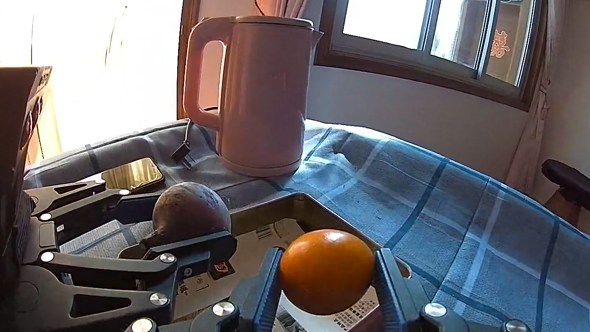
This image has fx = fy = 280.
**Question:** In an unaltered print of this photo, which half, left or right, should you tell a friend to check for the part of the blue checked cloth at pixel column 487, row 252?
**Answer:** Right

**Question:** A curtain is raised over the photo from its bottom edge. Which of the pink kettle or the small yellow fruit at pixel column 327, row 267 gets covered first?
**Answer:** The small yellow fruit

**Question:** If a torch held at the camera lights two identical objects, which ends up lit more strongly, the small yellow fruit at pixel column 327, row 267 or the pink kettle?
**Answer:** The small yellow fruit

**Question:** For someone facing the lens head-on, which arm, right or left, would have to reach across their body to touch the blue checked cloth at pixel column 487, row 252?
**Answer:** Right

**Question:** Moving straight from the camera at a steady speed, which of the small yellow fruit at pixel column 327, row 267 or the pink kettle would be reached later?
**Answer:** The pink kettle

